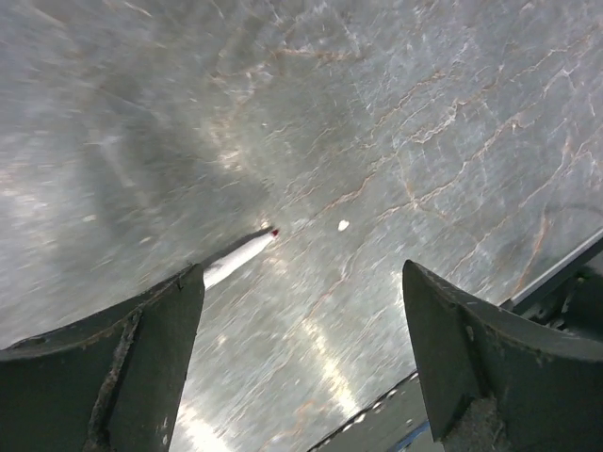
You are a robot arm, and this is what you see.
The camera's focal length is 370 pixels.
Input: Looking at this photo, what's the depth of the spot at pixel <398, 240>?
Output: 9.9 inches.
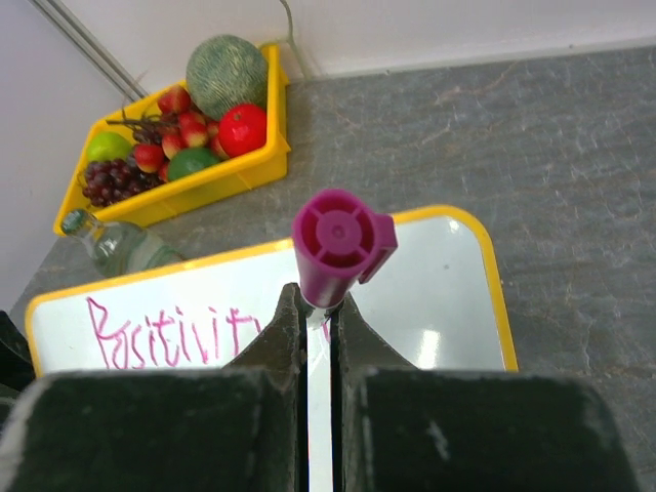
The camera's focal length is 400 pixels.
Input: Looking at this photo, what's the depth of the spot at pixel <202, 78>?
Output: 20.9 inches.
